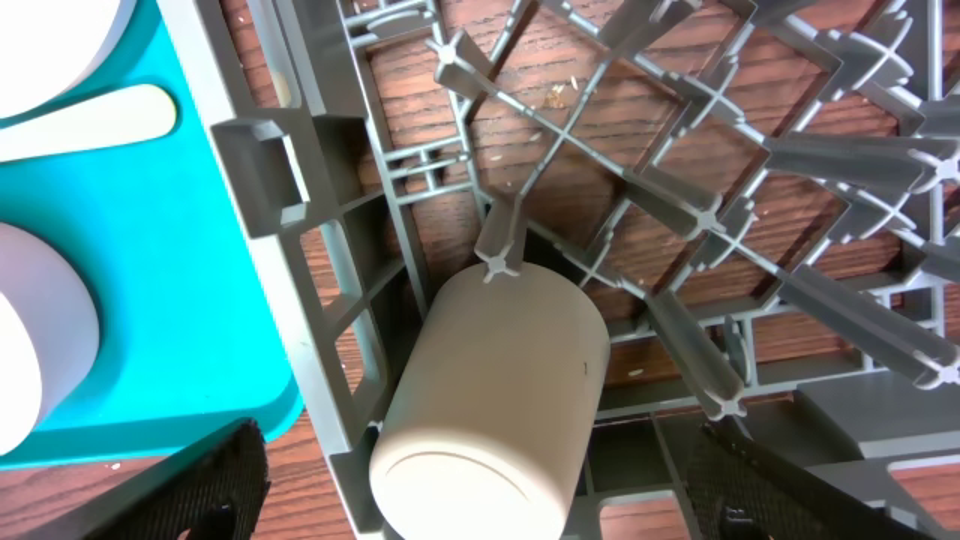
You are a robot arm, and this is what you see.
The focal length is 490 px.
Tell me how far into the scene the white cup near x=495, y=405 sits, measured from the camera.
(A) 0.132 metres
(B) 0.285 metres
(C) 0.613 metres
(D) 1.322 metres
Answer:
A
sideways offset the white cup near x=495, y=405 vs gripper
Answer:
Right: 0.005 metres.
